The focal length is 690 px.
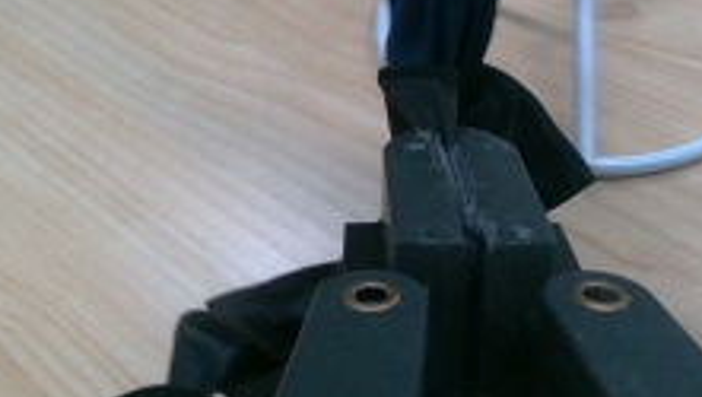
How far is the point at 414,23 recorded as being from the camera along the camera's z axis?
0.136 m

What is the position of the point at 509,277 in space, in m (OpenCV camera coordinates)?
(0.018, 0.009, 0.079)

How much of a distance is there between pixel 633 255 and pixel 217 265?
112mm

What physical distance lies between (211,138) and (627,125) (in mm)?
129

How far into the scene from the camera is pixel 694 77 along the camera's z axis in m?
0.213

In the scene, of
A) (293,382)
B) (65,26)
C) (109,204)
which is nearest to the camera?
(293,382)

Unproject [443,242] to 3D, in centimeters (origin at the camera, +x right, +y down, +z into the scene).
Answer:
(1.1, 0.5, 8.0)

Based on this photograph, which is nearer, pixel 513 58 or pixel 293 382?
pixel 293 382

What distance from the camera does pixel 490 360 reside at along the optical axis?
3.21 inches

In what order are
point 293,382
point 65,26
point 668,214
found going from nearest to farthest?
point 293,382, point 668,214, point 65,26

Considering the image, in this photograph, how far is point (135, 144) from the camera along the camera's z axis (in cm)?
22.2

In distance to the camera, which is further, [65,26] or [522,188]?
[65,26]

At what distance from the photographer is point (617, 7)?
9.27 inches

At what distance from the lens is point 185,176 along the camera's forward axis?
212 mm

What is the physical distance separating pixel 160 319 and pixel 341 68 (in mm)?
100

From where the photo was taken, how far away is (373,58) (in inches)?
9.18

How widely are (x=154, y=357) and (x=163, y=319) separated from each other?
0.010m

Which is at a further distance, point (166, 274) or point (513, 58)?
point (513, 58)

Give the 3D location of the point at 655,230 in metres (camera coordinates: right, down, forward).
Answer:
(0.082, 0.009, 0.183)

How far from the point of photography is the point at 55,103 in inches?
9.37

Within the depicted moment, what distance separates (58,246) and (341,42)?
0.111 meters

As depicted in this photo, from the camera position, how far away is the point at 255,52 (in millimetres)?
242
